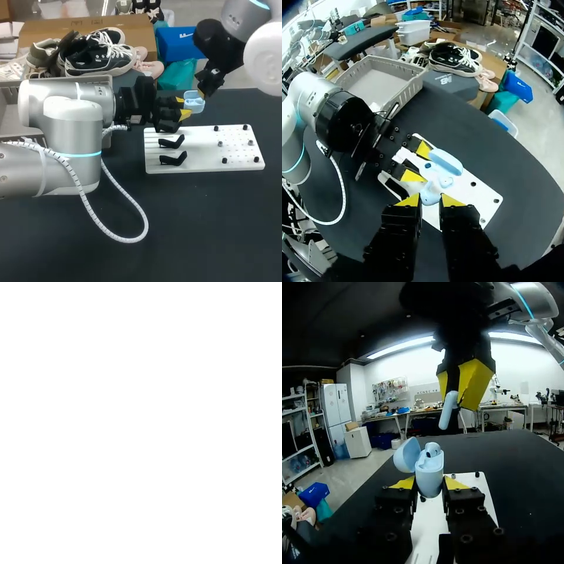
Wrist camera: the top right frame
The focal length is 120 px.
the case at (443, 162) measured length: 0.045 m
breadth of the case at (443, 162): 0.019 m
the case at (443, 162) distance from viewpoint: 0.147 m
